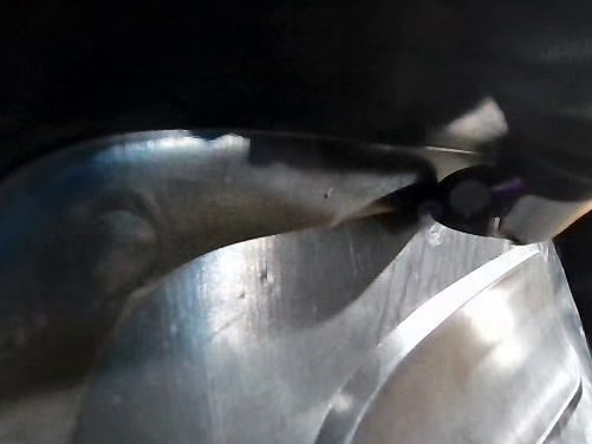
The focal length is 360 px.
From the camera, how far is the surface at (196, 102), in centimetres? Format: JSON
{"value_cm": 6.8}
What depth does the camera see the surface at (299, 116) at, in centimetres? Format: JSON
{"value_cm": 7.6}
Please tell me the depth of the surface at (207, 220) as seen from the camera. Answer in centimetres. Format: JSON
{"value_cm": 7.4}
Give me the range from the camera to the surface at (135, 366). Answer in centimetres. Format: JSON
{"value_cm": 6.8}
Where along the depth axis is the surface at (125, 392), counting from the camera, in centimetres? Format: JSON
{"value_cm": 6.6}
Where along the depth axis is the surface at (119, 419), counting from the camera, in centimetres? Format: JSON
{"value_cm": 6.5}
Give me the direct distance from the surface at (207, 220) to the surface at (125, 392). Answer in centimetres. Format: JSON
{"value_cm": 3.5}
